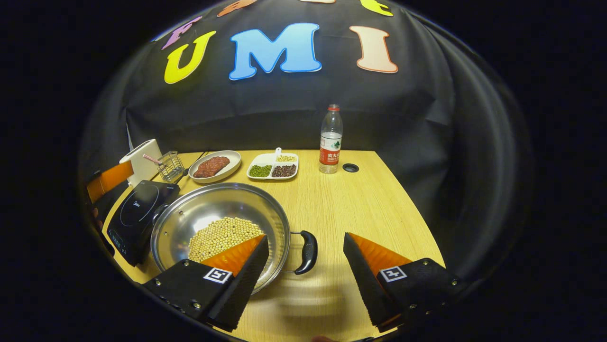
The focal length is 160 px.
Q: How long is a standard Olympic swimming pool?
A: An Olympic swimming pool is 50 metres long.
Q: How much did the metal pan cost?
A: Can't tell from the photo.
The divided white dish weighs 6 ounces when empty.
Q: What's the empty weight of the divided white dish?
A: 6 ounces
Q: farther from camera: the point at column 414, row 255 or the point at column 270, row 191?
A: The point at column 270, row 191
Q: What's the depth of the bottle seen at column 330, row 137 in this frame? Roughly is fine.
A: 16 inches
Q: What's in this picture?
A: A gripper over a wooden table with a metal pan of pale beans, a few dishes of food and a bottle, with colourful letters on a dark backdrop.
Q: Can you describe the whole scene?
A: A fisheye view shows two black and orange gripper jaws above a light wood table. On the table are a metal pan holding pale round beans, a dish of reddish food, a divided white dish and a bottle with a red cap. Large colourful letters hang on a black cloth backdrop behind it.
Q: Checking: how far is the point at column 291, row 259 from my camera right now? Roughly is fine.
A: 9 inches
